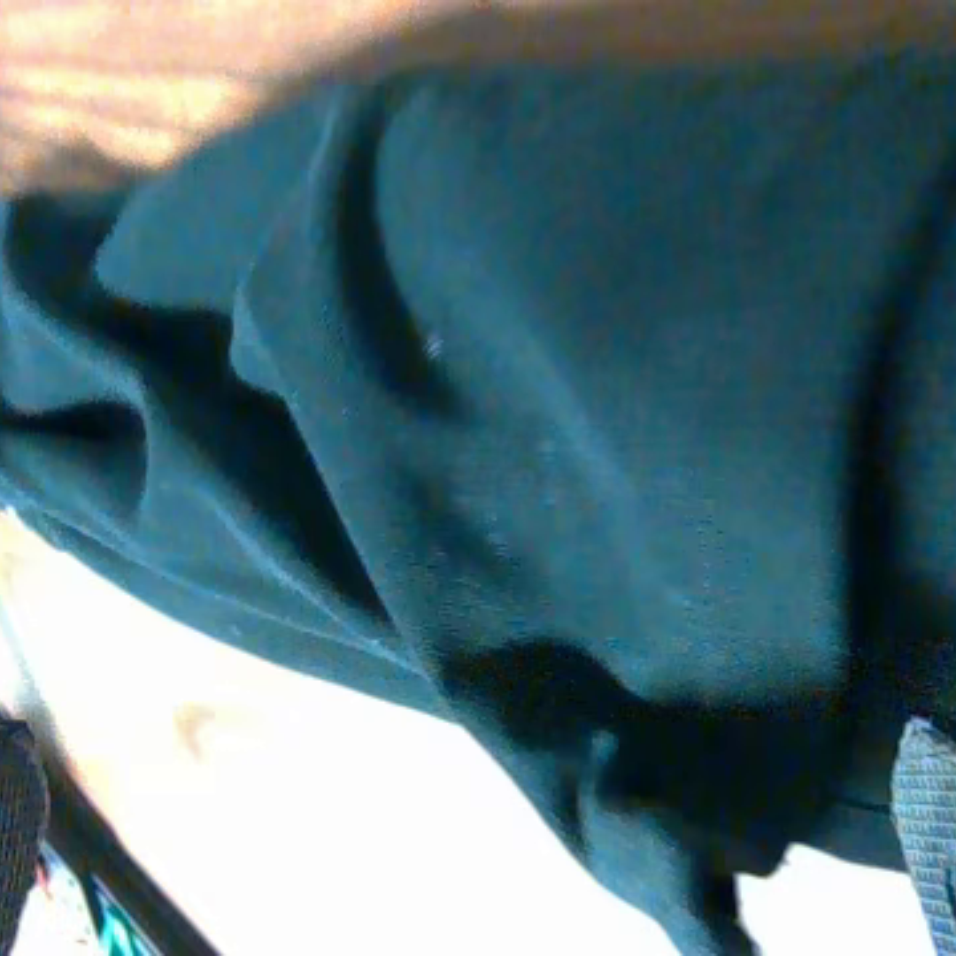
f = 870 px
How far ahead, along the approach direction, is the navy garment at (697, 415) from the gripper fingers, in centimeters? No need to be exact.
2 cm along the approach axis.
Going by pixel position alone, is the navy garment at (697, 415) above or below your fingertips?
The navy garment at (697, 415) appears above the fingertips in the picture.
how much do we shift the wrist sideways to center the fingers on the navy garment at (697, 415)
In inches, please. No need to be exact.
Around 1 in to the right.
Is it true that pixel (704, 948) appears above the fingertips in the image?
No.
